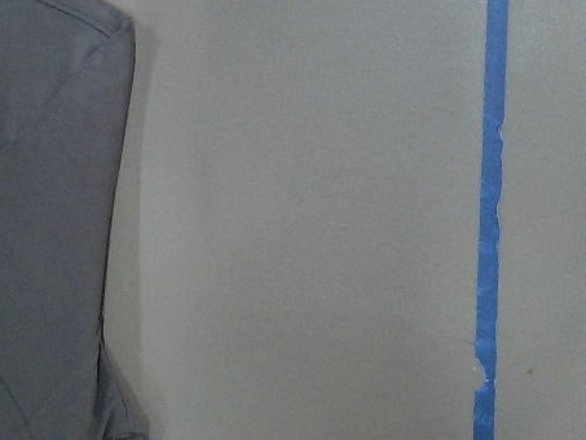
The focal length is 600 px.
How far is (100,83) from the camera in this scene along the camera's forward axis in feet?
1.11

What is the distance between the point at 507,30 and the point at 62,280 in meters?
0.27

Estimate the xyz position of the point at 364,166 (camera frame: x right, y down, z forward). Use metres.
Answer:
(0.037, -0.028, 0.311)

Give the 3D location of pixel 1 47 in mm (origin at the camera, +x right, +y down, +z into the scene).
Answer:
(-172, -102, 354)

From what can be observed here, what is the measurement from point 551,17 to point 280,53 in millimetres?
137

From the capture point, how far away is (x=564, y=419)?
287 millimetres

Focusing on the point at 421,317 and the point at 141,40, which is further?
the point at 141,40

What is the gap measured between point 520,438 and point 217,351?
159 millimetres

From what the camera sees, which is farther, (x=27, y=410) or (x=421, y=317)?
(x=27, y=410)

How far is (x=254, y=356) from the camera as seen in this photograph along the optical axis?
0.32 m

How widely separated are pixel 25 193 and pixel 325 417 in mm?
211

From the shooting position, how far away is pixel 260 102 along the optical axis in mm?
323

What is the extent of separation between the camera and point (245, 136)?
1.063 feet

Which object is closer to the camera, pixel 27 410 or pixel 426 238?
pixel 426 238

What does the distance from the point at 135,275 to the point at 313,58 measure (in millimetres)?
153

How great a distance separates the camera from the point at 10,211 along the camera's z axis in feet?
1.13

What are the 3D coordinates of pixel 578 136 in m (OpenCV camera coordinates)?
(0.139, -0.040, 0.292)

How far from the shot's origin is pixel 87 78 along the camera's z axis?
1.117ft

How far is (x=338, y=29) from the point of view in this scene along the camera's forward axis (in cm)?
31.7

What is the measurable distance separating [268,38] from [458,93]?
105mm

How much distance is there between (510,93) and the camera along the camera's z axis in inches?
11.77
